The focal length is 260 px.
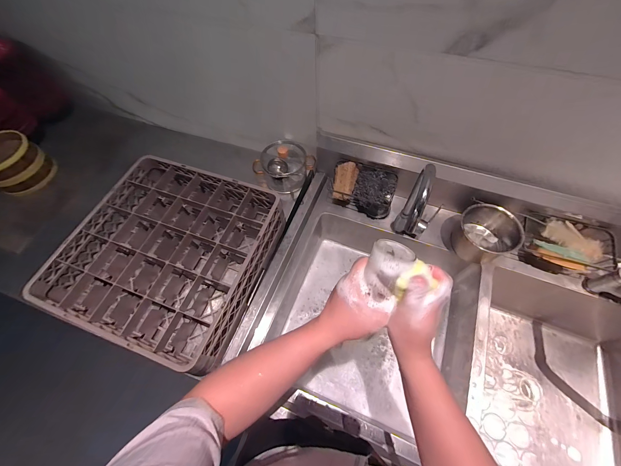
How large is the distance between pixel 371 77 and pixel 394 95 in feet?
0.25

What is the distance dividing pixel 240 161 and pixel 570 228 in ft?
3.89

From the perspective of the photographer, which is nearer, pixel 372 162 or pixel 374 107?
pixel 374 107

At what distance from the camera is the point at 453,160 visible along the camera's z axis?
2.532 feet

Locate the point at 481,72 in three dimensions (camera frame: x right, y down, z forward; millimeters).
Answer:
(375, -349, 571)

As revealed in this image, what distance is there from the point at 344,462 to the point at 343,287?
0.22 metres

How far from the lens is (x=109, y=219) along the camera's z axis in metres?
0.81

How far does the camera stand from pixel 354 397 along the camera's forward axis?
2.639 feet

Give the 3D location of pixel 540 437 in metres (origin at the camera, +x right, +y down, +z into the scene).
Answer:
(0.734, 0.651, 0.832)

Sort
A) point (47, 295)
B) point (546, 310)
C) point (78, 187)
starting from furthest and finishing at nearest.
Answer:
1. point (78, 187)
2. point (546, 310)
3. point (47, 295)

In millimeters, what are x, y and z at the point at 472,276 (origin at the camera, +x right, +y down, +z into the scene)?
(505, 135, 816)

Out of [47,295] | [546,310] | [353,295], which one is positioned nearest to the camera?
[353,295]

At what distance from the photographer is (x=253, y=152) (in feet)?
3.79

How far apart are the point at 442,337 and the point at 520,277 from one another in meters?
0.37

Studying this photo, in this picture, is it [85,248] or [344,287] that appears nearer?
[344,287]

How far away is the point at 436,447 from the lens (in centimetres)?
31.2

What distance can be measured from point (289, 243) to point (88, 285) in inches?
22.32

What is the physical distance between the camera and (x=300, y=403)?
616 millimetres

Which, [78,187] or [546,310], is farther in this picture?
[78,187]

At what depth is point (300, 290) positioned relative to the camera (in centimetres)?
96.9

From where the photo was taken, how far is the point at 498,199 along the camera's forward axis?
76.7 centimetres

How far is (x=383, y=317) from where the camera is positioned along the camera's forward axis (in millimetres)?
376

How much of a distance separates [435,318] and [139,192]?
955 millimetres
